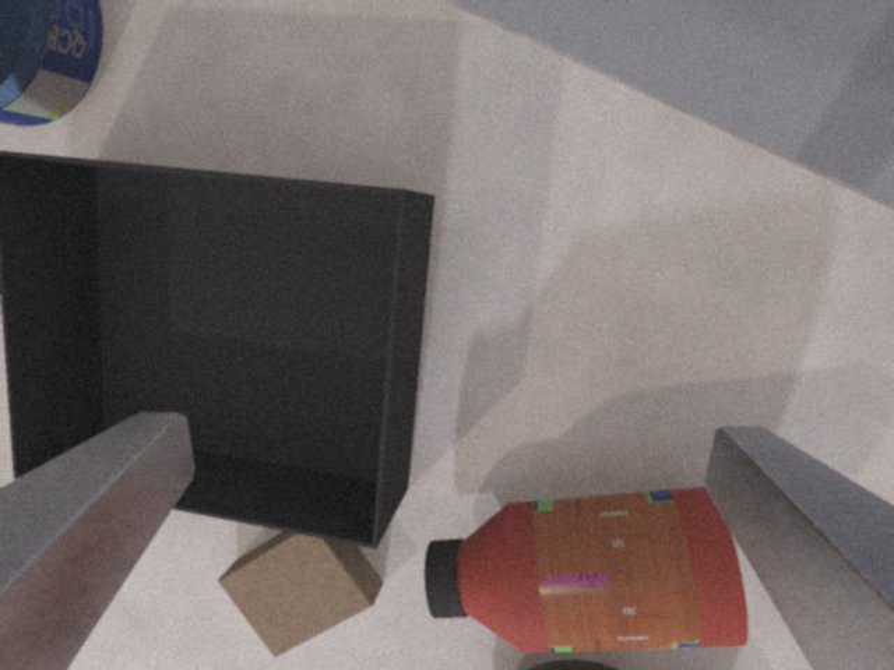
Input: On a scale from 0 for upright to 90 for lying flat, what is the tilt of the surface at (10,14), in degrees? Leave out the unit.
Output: 90
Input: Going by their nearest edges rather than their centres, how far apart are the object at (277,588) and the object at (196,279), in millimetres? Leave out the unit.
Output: 15
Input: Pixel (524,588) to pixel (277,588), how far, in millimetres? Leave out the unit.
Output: 125
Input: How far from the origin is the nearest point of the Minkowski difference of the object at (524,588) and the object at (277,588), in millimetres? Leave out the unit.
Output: 34
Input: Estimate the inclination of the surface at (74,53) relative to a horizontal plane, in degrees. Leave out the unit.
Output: 90
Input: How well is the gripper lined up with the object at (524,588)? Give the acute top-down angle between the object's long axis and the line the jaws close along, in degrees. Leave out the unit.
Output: 11
